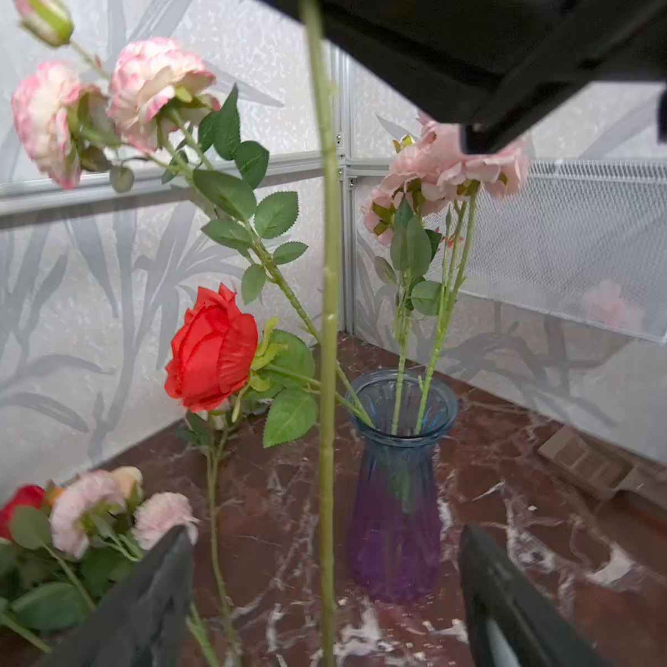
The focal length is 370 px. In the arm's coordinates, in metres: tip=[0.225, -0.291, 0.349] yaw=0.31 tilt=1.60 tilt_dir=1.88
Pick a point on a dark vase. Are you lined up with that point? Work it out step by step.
Dark vase: at (395, 529)
Spot straight below the gripper: below the picture
Offset right in the picture ≈ 0.062 m
Offset up in the picture ≈ 0.191 m
Picture right, in the arm's axes = (cos(yaw), sin(yaw)) = (cos(0.31), sin(0.31)) = (0.952, 0.305)
Picture up, in the arm's axes = (-sin(yaw), cos(yaw)) = (-0.305, 0.952)
Move = offset right × picture right + offset up × picture up = 0.062 × (0.952, 0.305) + 0.191 × (-0.305, 0.952) = (0.001, 0.201) m
New position = tip + move = (0.225, -0.291) + (0.001, 0.201) = (0.226, -0.090) m
Distance to move = √(0.001² + 0.201²) = 0.201 m
Lined up (within 0.02 m)? 0.201 ≥ 0.02, so no
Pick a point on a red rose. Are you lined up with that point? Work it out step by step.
Red rose: at (213, 343)
Spot straight below the gripper: below the picture
Offset right in the picture ≈ -0.068 m
Offset up in the picture ≈ 0.147 m
Picture right, in the arm's axes = (cos(yaw), sin(yaw)) = (cos(0.31), sin(0.31)) = (0.952, 0.305)
Picture up, in the arm's axes = (-sin(yaw), cos(yaw)) = (-0.305, 0.952)
Move = offset right × picture right + offset up × picture up = -0.068 × (0.952, 0.305) + 0.147 × (-0.305, 0.952) = (-0.110, 0.119) m
New position = tip + move = (0.225, -0.291) + (-0.110, 0.119) = (0.115, -0.172) m
Distance to move = √((-0.110)² + 0.119²) = 0.162 m
Lined up (within 0.02 m)? 0.162 ≥ 0.02, so no
